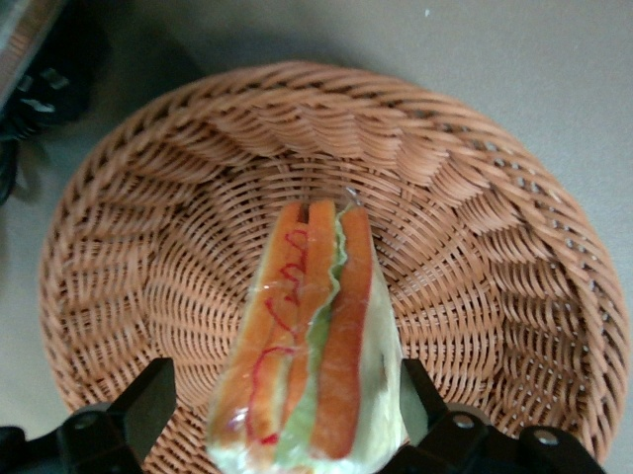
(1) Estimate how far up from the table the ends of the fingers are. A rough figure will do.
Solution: The fingertips are 8 cm off the table.
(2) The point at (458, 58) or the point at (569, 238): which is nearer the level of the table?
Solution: Of the point at (458, 58) and the point at (569, 238), the point at (458, 58) is lower.
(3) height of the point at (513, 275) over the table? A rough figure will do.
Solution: The point at (513, 275) is 3 cm above the table.
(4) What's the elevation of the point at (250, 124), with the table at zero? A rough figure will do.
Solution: Relative to the table, the height of the point at (250, 124) is 4 cm.
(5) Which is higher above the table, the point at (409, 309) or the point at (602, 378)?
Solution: The one that's higher is the point at (602, 378).
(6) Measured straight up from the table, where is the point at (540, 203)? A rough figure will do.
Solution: Relative to the table, the height of the point at (540, 203) is 5 cm.
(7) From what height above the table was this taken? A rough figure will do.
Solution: The camera is 21 cm above the table.
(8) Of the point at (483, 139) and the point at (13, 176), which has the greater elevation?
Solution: The one that's higher is the point at (483, 139).
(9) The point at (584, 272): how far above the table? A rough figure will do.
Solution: Measured up from the table, the point at (584, 272) is at 6 cm.
